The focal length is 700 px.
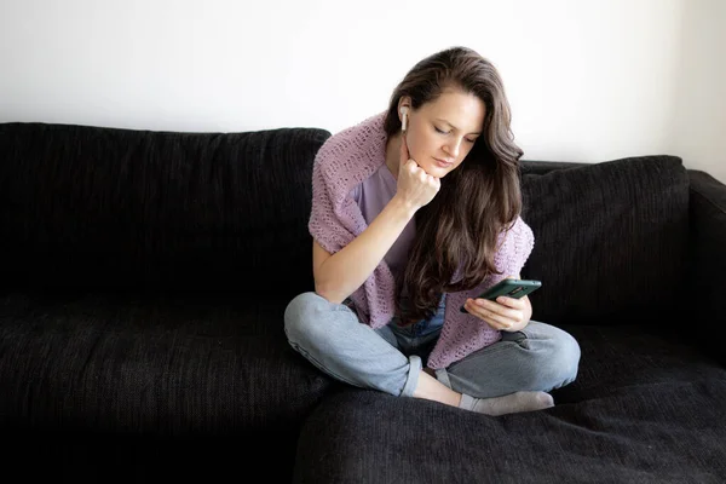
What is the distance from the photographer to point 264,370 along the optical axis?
1.45m

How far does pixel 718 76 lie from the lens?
2002 mm

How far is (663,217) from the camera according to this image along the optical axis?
5.59ft

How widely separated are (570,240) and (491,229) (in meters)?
0.38

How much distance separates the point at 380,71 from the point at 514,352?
0.95 metres

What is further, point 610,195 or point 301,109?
point 301,109

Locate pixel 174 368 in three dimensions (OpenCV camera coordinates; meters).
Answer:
(-0.39, 0.26, 1.45)

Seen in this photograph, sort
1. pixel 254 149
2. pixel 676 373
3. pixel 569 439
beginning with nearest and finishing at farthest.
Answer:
pixel 569 439 < pixel 676 373 < pixel 254 149

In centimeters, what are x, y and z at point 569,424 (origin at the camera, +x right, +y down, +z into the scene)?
(39, 34, 130)

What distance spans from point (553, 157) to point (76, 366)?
4.68 ft

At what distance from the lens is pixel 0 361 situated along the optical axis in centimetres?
146

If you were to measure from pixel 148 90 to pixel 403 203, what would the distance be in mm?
1038

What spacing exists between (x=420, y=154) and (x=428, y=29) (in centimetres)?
79

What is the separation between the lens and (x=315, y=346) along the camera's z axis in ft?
4.58

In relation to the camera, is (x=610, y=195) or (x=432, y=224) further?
(x=610, y=195)

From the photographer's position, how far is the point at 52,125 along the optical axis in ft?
6.06

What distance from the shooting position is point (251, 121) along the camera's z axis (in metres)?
2.06

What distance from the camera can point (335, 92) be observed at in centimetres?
203

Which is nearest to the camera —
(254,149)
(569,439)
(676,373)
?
(569,439)

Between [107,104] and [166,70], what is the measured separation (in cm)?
21

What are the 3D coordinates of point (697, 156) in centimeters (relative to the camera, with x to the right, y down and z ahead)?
(100, -26, 209)

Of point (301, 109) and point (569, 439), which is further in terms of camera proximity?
point (301, 109)

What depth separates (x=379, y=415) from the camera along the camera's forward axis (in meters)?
1.30
